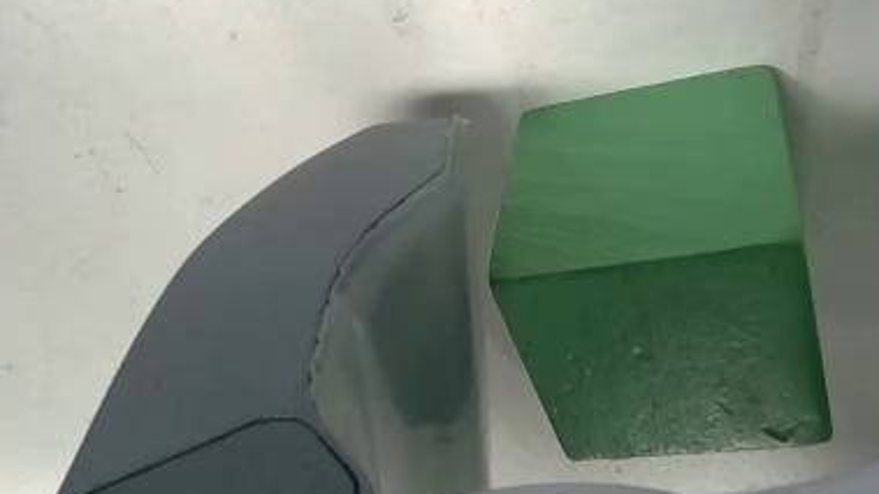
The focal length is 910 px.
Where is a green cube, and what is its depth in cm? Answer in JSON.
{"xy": [645, 270], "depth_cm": 10.8}
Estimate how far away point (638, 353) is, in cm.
11.6
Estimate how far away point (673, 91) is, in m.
0.136
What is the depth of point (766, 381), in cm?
11.5
